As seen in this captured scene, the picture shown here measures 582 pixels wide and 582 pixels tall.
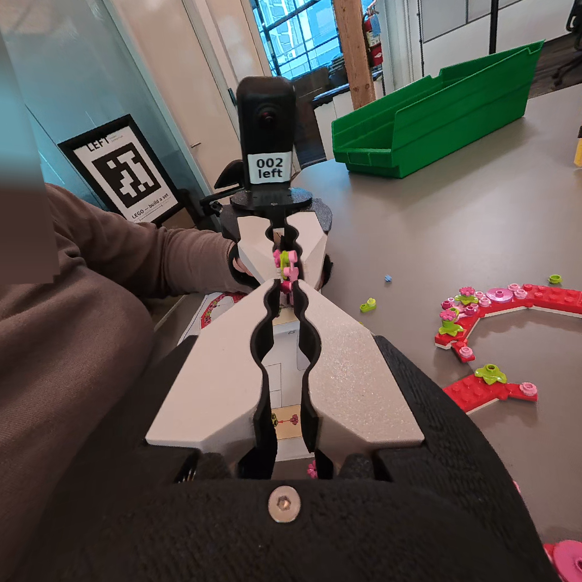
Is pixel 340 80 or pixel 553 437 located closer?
pixel 553 437

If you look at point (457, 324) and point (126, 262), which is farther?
point (126, 262)

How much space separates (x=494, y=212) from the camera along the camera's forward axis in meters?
0.33

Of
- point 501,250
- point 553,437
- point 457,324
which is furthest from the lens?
point 501,250

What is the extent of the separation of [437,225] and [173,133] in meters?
2.64

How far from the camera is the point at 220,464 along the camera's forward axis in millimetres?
57

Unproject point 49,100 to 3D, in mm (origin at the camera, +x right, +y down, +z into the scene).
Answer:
(-1407, -1097, 1702)

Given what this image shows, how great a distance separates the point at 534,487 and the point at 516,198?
317mm

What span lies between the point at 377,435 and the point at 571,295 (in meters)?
0.22

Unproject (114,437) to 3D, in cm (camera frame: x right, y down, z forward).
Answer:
(-4.1, 3.4, 6.2)

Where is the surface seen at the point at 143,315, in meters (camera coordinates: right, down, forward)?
(-0.168, 0.029, 0.317)

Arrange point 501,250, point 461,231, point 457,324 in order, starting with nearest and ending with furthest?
point 457,324
point 501,250
point 461,231

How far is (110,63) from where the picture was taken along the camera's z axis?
6.701ft

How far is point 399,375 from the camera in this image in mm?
80

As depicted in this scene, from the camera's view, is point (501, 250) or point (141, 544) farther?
point (501, 250)

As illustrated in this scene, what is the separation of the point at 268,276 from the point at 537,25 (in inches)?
292.39

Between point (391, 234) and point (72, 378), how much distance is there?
1.198 feet

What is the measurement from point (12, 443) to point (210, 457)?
0.689 ft

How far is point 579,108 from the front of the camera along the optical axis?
18.89 inches

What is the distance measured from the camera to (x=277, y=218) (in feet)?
0.81

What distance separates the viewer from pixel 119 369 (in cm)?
25.6

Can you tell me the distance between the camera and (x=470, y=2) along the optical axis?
5.19 meters

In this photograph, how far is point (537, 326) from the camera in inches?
7.85
